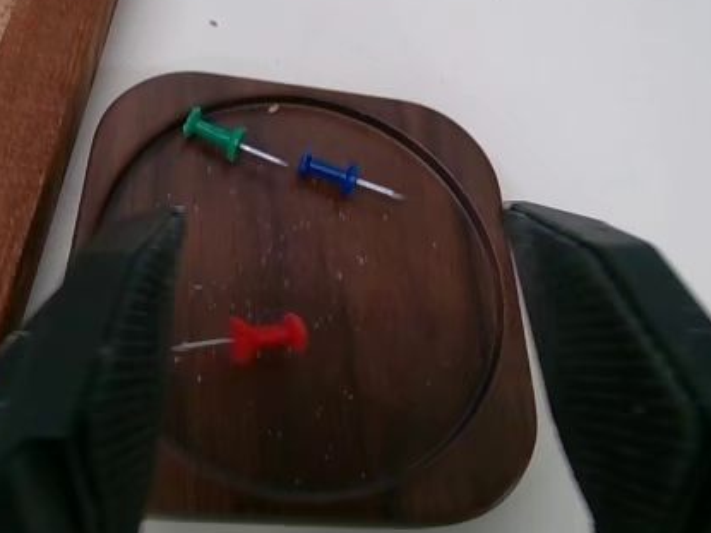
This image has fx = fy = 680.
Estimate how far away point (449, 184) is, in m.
0.159
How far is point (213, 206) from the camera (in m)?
0.142
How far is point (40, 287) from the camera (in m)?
0.128
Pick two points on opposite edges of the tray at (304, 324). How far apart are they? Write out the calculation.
Physical size ≈ 9.2 cm
Opposite edges: (304, 88), (304, 521)
Size in pixels = 521 - 88 = 433 px
